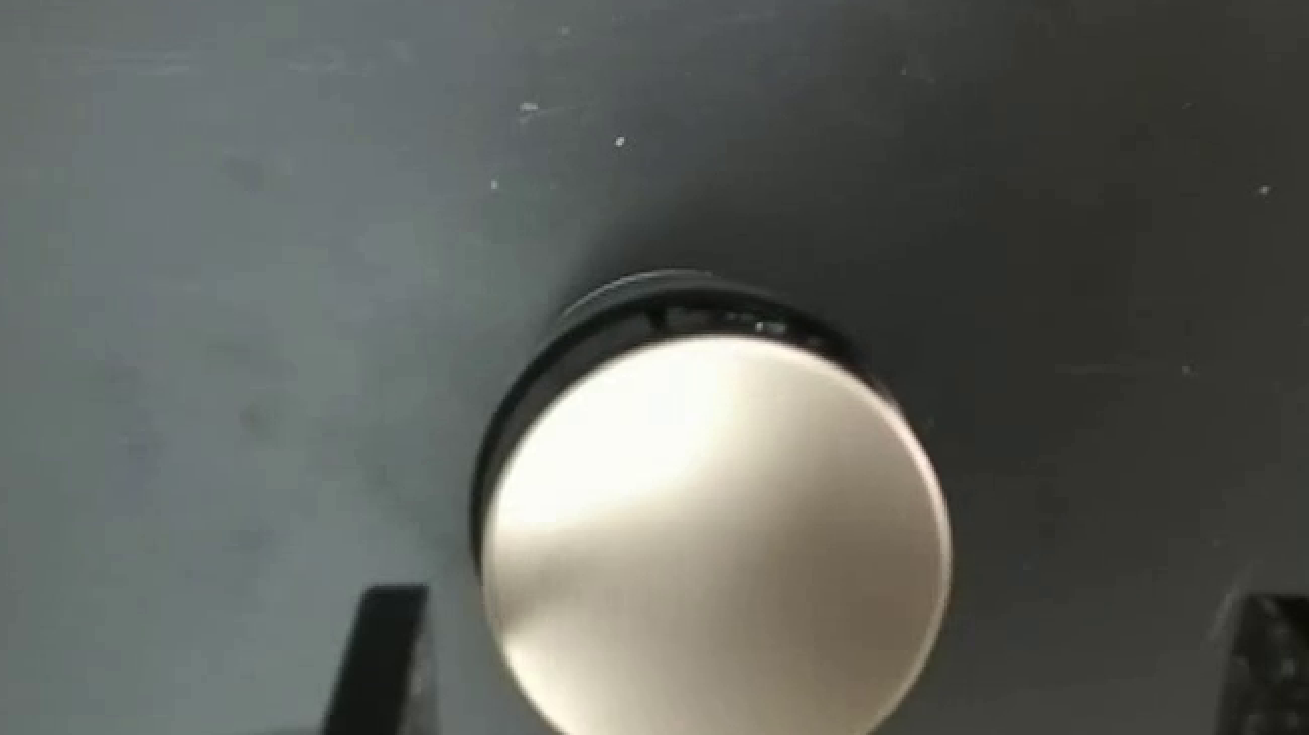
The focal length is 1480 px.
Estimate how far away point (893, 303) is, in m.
0.282
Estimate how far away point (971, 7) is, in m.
0.271
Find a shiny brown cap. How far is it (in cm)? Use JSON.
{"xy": [711, 550], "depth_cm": 17.0}
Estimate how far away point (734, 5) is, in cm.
27.2
